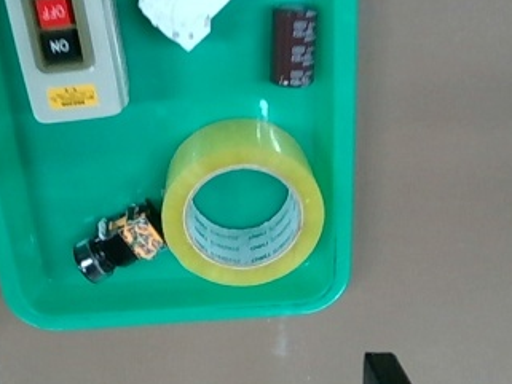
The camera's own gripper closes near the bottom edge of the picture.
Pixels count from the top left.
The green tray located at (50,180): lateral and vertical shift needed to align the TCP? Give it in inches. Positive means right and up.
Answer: -4.7, 0.0
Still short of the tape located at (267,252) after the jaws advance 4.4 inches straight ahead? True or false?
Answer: true
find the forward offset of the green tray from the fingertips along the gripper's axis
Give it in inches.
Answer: 11.7
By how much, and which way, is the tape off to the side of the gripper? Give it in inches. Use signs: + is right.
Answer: 1.6
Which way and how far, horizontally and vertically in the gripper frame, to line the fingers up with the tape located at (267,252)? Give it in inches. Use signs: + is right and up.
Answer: 1.6, -1.9
